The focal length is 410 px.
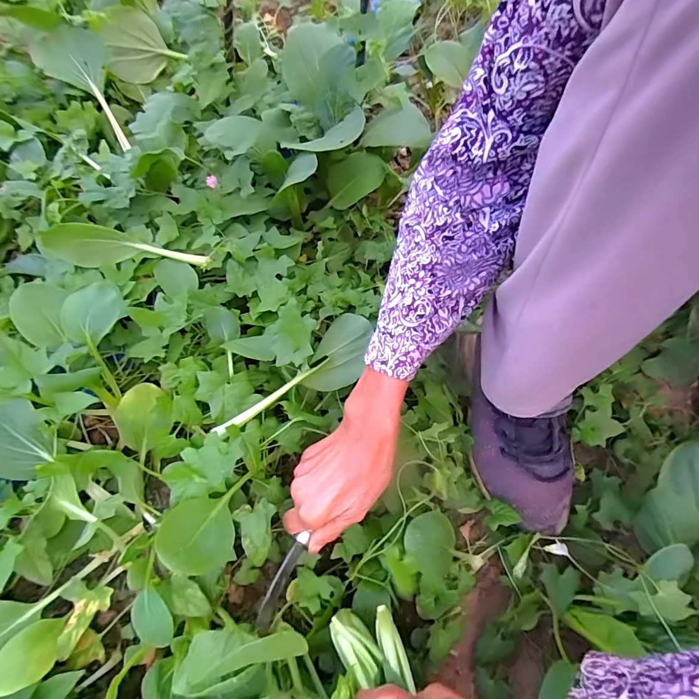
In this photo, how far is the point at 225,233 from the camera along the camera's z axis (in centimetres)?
43.6

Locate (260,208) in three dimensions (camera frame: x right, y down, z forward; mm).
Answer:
(-97, -153, 437)

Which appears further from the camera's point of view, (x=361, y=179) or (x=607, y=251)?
(x=361, y=179)

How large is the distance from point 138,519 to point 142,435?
76 millimetres

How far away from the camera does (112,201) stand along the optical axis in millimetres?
415

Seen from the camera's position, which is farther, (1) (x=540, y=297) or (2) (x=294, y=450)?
(2) (x=294, y=450)

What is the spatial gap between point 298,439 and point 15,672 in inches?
9.92

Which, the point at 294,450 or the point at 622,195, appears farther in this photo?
the point at 294,450

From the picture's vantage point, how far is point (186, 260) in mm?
412

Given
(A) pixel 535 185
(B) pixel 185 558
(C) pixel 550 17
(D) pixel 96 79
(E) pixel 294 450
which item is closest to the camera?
(C) pixel 550 17

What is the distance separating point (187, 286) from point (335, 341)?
0.159 metres

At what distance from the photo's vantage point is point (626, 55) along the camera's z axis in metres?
0.151

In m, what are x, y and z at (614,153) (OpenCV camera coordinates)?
(0.109, -0.081, 0.167)

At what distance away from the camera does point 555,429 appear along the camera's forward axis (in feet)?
1.292

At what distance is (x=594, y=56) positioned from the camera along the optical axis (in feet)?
0.553

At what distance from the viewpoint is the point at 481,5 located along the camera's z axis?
0.650 metres

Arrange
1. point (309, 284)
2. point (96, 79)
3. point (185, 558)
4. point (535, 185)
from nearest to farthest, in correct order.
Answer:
point (535, 185), point (185, 558), point (309, 284), point (96, 79)

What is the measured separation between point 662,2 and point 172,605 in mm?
425

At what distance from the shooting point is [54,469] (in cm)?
32.1

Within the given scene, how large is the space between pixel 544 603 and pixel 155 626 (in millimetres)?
345

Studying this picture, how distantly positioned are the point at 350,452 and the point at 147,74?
0.659 m

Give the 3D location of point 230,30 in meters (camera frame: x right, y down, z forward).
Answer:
(-0.138, -0.368, 0.458)

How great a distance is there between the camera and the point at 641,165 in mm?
160
